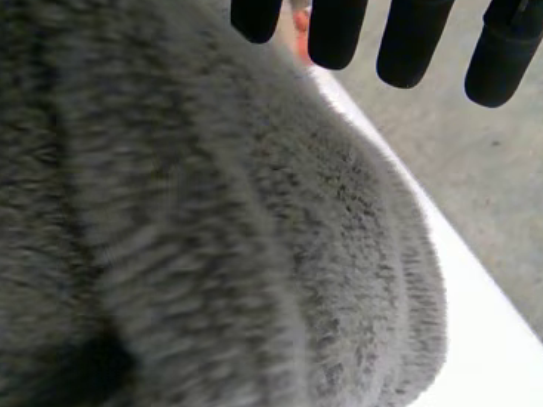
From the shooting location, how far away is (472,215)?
0.708 m

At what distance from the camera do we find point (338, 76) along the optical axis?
0.887 meters

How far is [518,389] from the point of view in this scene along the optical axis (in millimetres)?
379

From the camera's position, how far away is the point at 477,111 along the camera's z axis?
0.741 metres

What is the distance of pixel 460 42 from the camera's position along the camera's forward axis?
78.0 cm

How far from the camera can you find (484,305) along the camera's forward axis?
0.497 meters

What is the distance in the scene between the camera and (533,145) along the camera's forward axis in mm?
688

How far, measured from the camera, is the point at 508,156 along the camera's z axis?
2.304 feet
